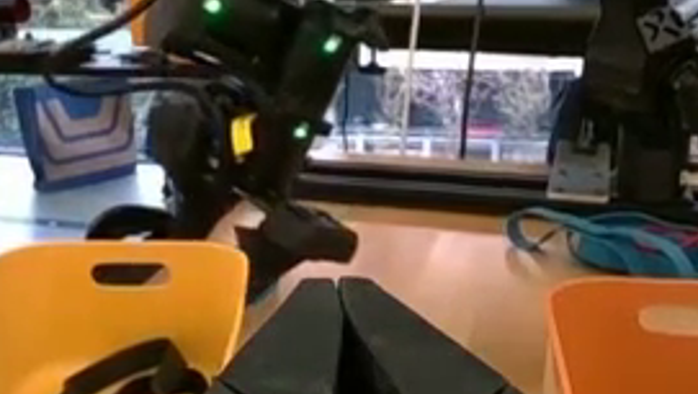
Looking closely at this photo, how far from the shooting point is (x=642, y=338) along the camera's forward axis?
42.3 cm

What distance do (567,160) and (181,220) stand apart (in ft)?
1.283

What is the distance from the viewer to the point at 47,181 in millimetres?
3384

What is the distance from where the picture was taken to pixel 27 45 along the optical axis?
2276 mm

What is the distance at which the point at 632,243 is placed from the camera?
62.1 centimetres

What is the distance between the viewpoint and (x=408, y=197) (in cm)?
75.9

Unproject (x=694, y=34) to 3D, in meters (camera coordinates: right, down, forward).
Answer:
(0.269, -0.129, 0.682)

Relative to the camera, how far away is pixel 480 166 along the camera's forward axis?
826 mm

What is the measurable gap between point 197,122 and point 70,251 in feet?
0.398

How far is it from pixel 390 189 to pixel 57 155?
9.524ft

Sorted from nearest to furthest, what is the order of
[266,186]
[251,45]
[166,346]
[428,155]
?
[166,346] → [251,45] → [266,186] → [428,155]

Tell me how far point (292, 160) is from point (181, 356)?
0.151 meters

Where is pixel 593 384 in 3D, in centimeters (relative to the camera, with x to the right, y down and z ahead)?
(11.9, 9.2, 42.8)

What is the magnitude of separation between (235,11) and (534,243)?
316 millimetres

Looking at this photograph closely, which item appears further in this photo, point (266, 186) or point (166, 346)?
point (266, 186)

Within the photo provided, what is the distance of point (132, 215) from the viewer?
2.133ft

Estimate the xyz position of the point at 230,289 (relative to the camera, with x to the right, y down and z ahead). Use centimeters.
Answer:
(-6.6, 5.1, 45.6)

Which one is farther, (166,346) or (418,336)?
(166,346)

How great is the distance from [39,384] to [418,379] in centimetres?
41.8

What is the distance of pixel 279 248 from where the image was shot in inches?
21.08

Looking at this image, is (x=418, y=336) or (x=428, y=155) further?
(x=428, y=155)

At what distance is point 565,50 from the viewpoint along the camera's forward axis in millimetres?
1031

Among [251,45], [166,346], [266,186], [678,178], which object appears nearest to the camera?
[166,346]
